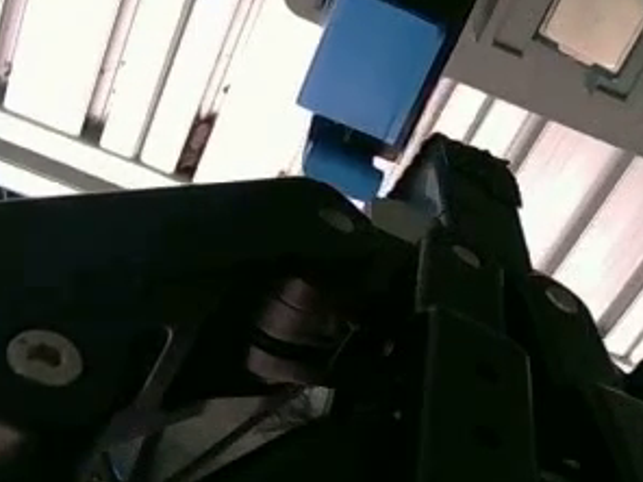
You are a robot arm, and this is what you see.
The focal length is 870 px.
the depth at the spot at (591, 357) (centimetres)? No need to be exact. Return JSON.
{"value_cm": 11}
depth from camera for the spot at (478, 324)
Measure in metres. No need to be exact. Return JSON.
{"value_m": 0.10}
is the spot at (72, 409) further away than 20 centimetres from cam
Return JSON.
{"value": false}
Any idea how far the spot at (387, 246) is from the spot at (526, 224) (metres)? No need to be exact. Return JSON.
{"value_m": 0.26}
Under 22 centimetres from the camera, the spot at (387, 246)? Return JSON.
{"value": true}
